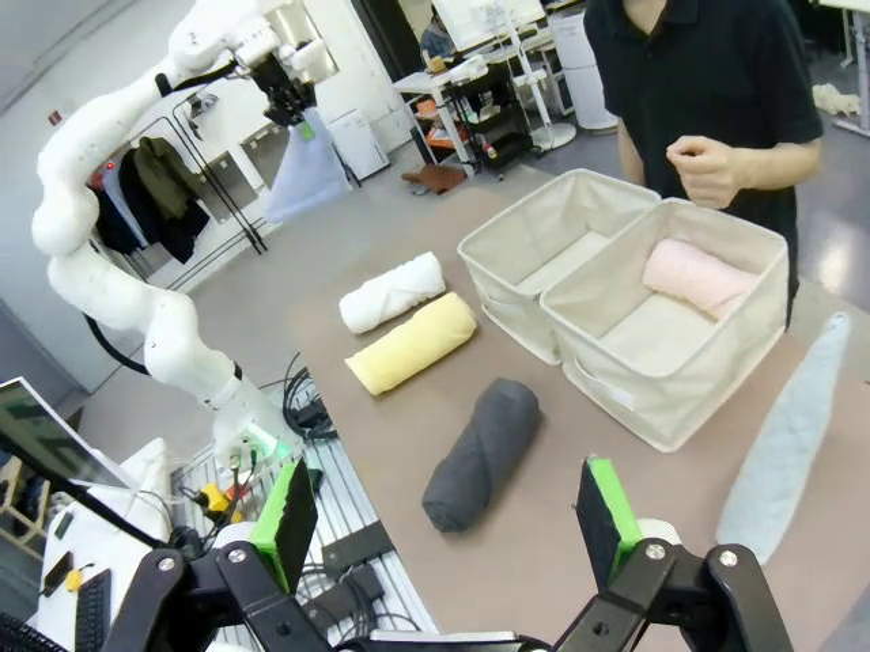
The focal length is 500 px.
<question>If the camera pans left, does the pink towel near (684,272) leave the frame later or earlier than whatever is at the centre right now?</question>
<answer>Earlier.</answer>
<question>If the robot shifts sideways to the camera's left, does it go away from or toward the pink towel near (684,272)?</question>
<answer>Away from.</answer>
